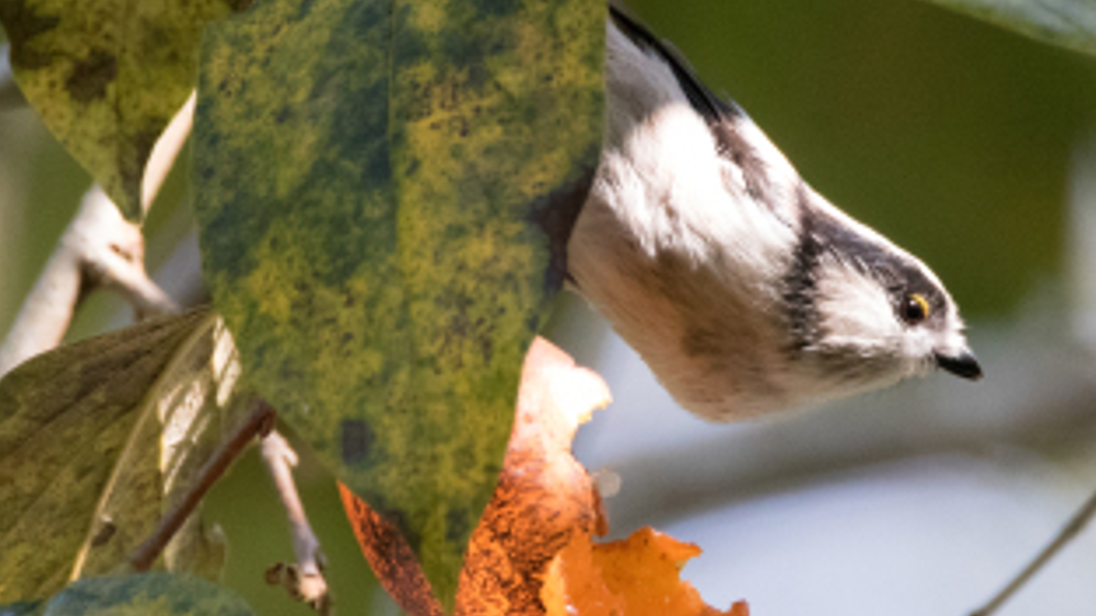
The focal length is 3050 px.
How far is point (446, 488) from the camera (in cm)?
24.0
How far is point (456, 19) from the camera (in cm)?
24.9
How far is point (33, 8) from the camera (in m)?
0.274
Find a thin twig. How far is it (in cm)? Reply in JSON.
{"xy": [1087, 512], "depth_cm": 36.8}
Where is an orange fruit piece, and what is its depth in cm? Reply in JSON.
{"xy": [555, 561], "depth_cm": 30.7}
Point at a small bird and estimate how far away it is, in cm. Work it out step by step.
Position in the image: (740, 257)
Edges: (611, 134), (891, 383)
Apparent span = √((891 − 611)² + (383 − 134)²) = 375 px
Actual span ≈ 4.1 cm
Depth = focal length × actual span ÷ apparent span = 3050 × 4.1 ÷ 375 = 33.3 cm
